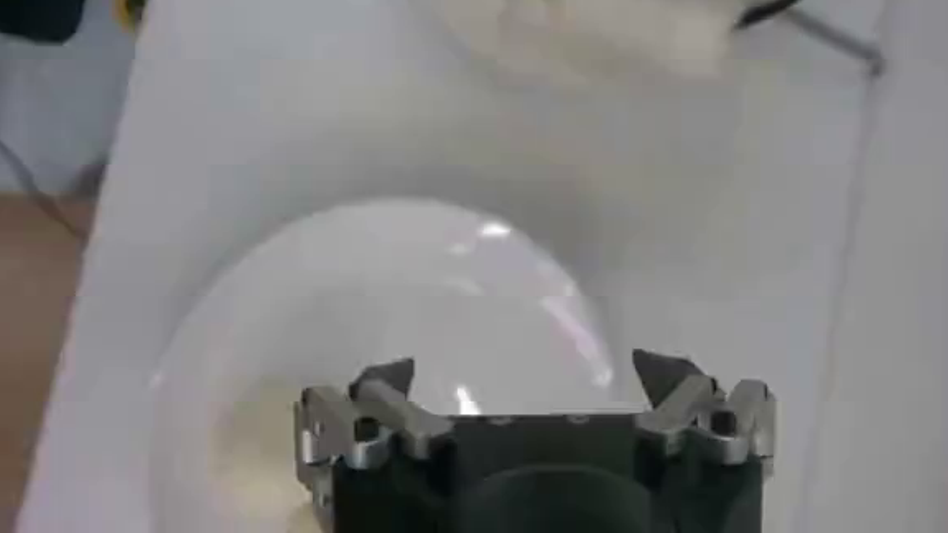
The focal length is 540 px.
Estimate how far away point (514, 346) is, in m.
0.396
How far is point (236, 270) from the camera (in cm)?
32.7
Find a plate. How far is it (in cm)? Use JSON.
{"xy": [382, 306], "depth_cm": 36.8}
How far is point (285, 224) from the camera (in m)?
0.358
